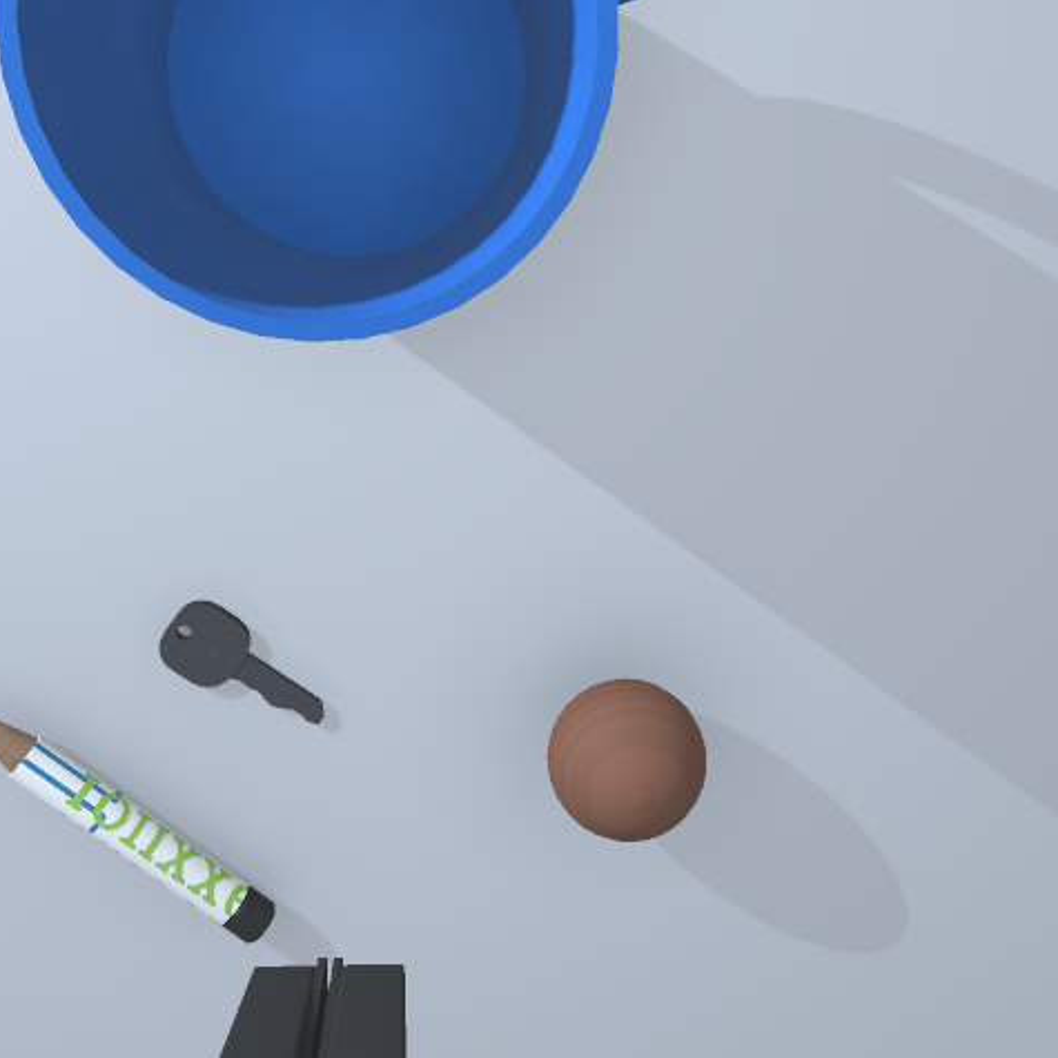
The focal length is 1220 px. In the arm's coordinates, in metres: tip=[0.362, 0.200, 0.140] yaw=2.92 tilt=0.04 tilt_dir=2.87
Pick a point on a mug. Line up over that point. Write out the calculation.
Mug: at (326, 65)
Where the gripper would land: (374, 519)
Error right in the picture ≈ -0.008 m
Error up in the picture ≈ 0.110 m
Picture right, in the arm's axes = (cos(yaw), sin(yaw)) = (cos(2.92), sin(2.92)) = (-0.976, 0.220)
Picture up, in the arm's axes = (-sin(yaw), cos(yaw)) = (-0.220, -0.976)
Move = error right × picture right + error up × picture up = -0.008 × (-0.976, 0.220) + 0.110 × (-0.220, -0.976) = (-0.016, -0.109) m
Target = tip + move = (0.362, 0.200) + (-0.016, -0.109) = (0.346, 0.091) m
Length of the move = √((-0.016)² + (-0.109)²) = 0.110 m
Lined up before the move (within 0.02 m)? 0.110 ≥ 0.02, so no
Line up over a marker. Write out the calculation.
Marker: at (123, 825)
Where the gripper would land: (374, 519)
Error right in the picture ≈ -0.065 m
Error up in the picture ≈ -0.076 m
Picture right, in the arm's axes = (cos(yaw), sin(yaw)) = (cos(2.92), sin(2.92)) = (-0.976, 0.220)
Picture up, in the arm's axes = (-sin(yaw), cos(yaw)) = (-0.220, -0.976)
Move = error right × picture right + error up × picture up = -0.065 × (-0.976, 0.220) + (-0.076) × (-0.220, -0.976) = (0.080, 0.060) m
Target = tip + move = (0.362, 0.200) + (0.080, 0.060) = (0.442, 0.260) m
Length of the move = √(0.080² + 0.060²) = 0.100 m
Lined up before the move (within 0.02 m)? 0.100 ≥ 0.02, so no
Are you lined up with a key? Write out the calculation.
Key: at (228, 658)
Where the gripper would land: (374, 519)
Error right in the picture ≈ -0.037 m
Error up in the picture ≈ -0.035 m
Picture right, in the arm's axes = (cos(yaw), sin(yaw)) = (cos(2.92), sin(2.92)) = (-0.976, 0.220)
Picture up, in the arm's axes = (-sin(yaw), cos(yaw)) = (-0.220, -0.976)
Move = error right × picture right + error up × picture up = -0.037 × (-0.976, 0.220) + (-0.035) × (-0.220, -0.976) = (0.044, 0.026) m
Target = tip + move = (0.362, 0.200) + (0.044, 0.026) = (0.406, 0.226) m
Length of the move = √(0.044² + 0.026²) = 0.051 m
Lined up (within 0.02 m)? 0.051 ≥ 0.02, so no
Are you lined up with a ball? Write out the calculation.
Ball: at (627, 760)
Where the gripper would land: (374, 519)
Error right in the picture ≈ 0.059 m
Error up in the picture ≈ -0.049 m
Picture right, in the arm's axes = (cos(yaw), sin(yaw)) = (cos(2.92), sin(2.92)) = (-0.976, 0.220)
Picture up, in the arm's axes = (-sin(yaw), cos(yaw)) = (-0.220, -0.976)
Move = error right × picture right + error up × picture up = 0.059 × (-0.976, 0.220) + (-0.049) × (-0.220, -0.976) = (-0.047, 0.061) m
Target = tip + move = (0.362, 0.200) + (-0.047, 0.061) = (0.315, 0.261) m
Length of the move = √((-0.047)² + 0.061²) = 0.077 m
Lined up (within 0.02 m)? 0.077 ≥ 0.02, so no
